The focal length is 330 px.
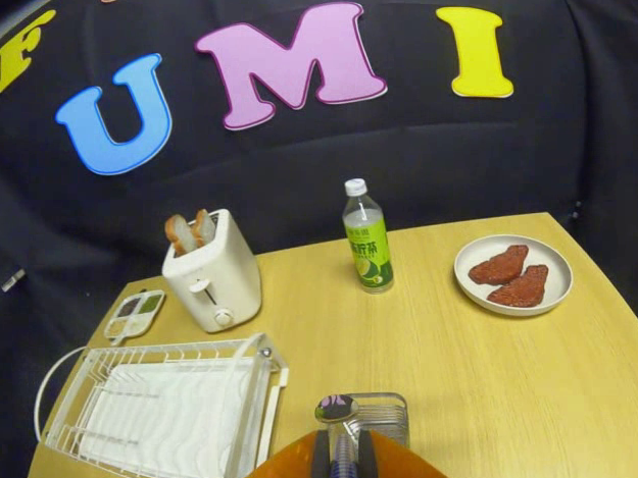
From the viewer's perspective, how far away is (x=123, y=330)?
621mm

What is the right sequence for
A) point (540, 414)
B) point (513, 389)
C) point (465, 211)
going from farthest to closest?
point (465, 211) > point (513, 389) > point (540, 414)

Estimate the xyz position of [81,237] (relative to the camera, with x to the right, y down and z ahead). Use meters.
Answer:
(-0.699, -0.047, 0.808)

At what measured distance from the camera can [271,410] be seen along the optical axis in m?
0.354

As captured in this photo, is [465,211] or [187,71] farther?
[465,211]

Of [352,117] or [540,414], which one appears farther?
[352,117]

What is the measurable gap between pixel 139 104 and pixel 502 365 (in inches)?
34.91

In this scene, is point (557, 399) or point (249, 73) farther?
point (249, 73)

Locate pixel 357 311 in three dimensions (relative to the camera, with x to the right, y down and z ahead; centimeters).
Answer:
(5.8, 12.5, 49.2)

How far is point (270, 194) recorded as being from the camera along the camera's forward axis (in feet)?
2.478

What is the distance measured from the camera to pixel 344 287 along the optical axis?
55.4 cm

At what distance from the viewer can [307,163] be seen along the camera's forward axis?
2.352ft

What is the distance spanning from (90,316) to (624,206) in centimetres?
159.9

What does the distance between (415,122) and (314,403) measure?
63.7 centimetres

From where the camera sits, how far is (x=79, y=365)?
22.77 inches

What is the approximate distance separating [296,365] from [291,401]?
2.54 inches

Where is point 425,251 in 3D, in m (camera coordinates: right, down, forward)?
(0.192, 0.021, 0.588)

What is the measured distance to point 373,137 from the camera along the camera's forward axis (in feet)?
2.236

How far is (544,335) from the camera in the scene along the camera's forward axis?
1.131 ft

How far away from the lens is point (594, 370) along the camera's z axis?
270 millimetres

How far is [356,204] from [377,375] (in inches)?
10.44

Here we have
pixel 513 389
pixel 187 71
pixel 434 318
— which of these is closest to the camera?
pixel 513 389

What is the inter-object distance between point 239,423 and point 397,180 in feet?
2.072
